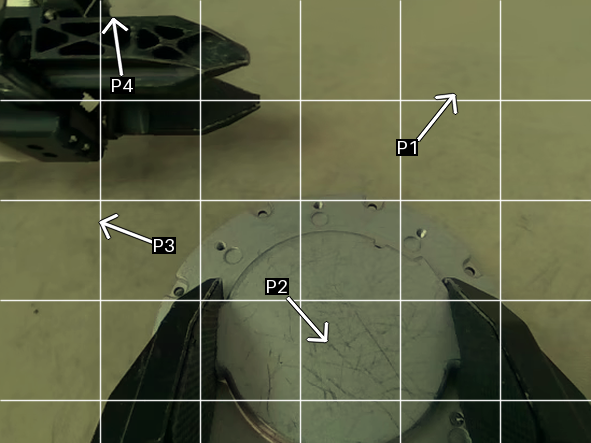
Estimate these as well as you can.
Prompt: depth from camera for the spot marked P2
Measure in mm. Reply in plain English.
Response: Looking through the camera, the spot marked P2 is about 98 mm away.

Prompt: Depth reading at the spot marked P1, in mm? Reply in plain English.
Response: Looking through the camera, the spot marked P1 is about 191 mm away.

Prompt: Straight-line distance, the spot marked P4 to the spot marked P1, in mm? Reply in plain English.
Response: The spot marked P1 lies at a distance from the spot marked P4 of about 141 mm.

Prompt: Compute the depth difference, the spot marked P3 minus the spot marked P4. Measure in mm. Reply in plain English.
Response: Depth-wise, the spot marked P3 exceeds the spot marked P4 by 47 mm.

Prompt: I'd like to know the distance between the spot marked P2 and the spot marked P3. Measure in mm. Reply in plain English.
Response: The distance of the spot marked P2 from the spot marked P3 is about 122 mm.

